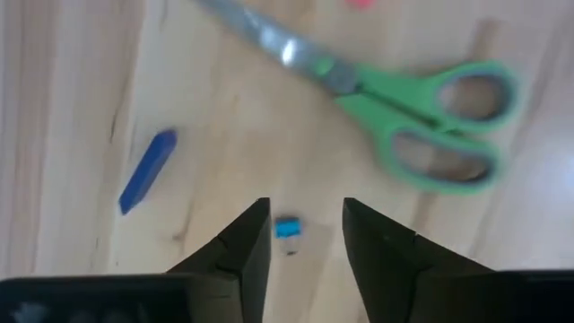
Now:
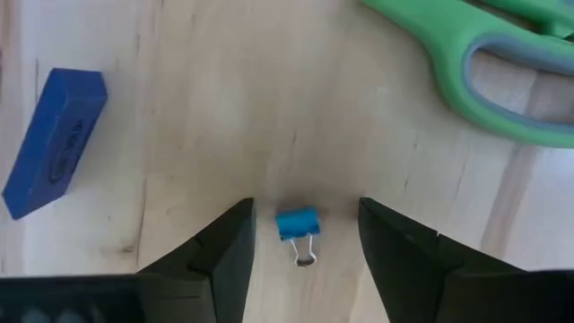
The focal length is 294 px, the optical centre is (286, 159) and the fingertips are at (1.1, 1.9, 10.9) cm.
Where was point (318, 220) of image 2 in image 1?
[300, 226]
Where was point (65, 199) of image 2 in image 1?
[146, 204]
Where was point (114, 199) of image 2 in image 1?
[174, 206]
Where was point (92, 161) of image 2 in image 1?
[164, 182]
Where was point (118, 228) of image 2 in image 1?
[173, 224]
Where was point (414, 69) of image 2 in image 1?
[361, 143]
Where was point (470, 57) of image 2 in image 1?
[393, 139]
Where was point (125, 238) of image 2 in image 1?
[176, 231]
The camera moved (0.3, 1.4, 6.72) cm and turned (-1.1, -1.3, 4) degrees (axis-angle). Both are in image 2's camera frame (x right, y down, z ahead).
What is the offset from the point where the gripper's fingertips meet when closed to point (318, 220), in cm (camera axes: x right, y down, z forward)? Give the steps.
In image 1: (300, 226)
Lens distortion: small
Without the rotation = (300, 226) rotated by (1.1, 1.3, -4) degrees = (311, 219)
Parallax in x = 311 - 318 = -7 px, too small to triangulate
Depth by eye: about 11.0 cm
Right of the camera = (x - centre x) * depth / focal length = (318 - 286) * 11.0 / 294 = 1.2 cm
Down from the camera = (y - centre y) * depth / focal length = (220 - 159) * 11.0 / 294 = 2.3 cm
From the fingertips = (right, down, depth) - fingertips = (1.2, 2.3, 11.0) - (1.1, 1.9, 10.9) = (0.1, 0.4, 0.1) cm
Is that point where the fingertips would close? yes
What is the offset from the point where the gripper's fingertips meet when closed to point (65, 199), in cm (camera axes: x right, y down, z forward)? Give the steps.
In image 1: (146, 204)
Lens distortion: small
Without the rotation = (146, 204) rotated by (1.1, 1.3, -4) degrees = (158, 207)
Parallax in x = 158 - 65 = 93 px
Pixels from centre = 158 - 286 = -128 px
Depth = (focal length * move right - pixels from centre * move ahead) / parallax = (294 * 0.3 - (-128) * 6.72) / 93 = (88.2 - (-860.16)) / 93 = 948.36 / 93 = 10.2 cm
Right of the camera = (x - centre x) * depth / focal length = (65 - 286) * 10.2 / 294 = -7.7 cm
Down from the camera = (y - centre y) * depth / focal length = (199 - 159) * 10.2 / 294 = 1.4 cm
From the fingertips = (right, down, depth) - fingertips = (-7.7, 1.4, 10.2) - (1.1, 1.9, 10.9) = (-8.8, -0.5, -0.7) cm
Is that point where the fingertips would close? no
